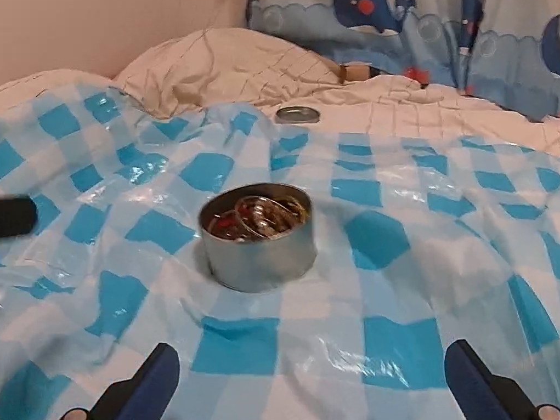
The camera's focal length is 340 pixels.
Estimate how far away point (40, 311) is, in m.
0.200
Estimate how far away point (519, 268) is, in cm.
24.2
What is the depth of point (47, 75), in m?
0.393
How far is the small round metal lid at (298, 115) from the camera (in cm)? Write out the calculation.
Real size: about 10.0 cm
Endpoints: (275, 115), (320, 115)
Size in pixels = 320 - 275 = 45 px
Distance from the camera = focal length * real size / size in pixels = 340 * 10.0 / 45 = 75.6 cm
